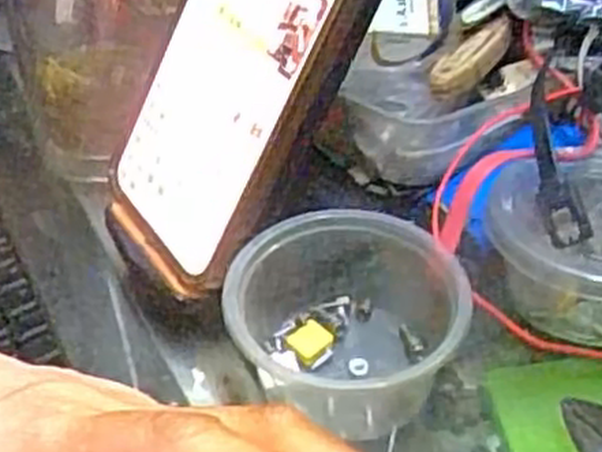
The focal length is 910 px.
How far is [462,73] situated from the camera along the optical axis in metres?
0.354

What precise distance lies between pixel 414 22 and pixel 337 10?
0.083m

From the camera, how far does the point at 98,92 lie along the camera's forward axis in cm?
38.5

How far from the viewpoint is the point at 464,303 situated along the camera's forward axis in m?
0.296

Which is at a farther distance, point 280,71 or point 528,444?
point 528,444

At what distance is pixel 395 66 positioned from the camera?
1.179ft

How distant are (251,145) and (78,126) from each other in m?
0.116

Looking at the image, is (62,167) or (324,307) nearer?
(324,307)

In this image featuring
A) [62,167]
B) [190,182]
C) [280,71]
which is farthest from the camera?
[62,167]

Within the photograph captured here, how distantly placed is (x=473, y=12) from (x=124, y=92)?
149 mm

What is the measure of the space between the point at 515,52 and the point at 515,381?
0.137 metres

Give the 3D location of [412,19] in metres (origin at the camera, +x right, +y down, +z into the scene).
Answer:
(0.044, -0.082, 0.357)

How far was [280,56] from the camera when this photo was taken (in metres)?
0.298

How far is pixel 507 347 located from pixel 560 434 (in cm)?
3.9

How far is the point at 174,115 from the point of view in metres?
0.342

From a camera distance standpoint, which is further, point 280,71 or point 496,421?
point 496,421

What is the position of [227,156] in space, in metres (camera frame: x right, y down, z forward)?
(-0.025, -0.024, 0.316)

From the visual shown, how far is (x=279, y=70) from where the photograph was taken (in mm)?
298

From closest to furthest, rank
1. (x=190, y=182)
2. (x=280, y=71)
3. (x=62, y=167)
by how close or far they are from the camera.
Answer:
(x=280, y=71) → (x=190, y=182) → (x=62, y=167)

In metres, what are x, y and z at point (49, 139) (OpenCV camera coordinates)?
(-0.111, -0.038, 0.404)

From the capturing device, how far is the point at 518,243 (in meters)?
0.310

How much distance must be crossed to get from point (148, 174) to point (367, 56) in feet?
0.317

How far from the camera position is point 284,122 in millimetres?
299
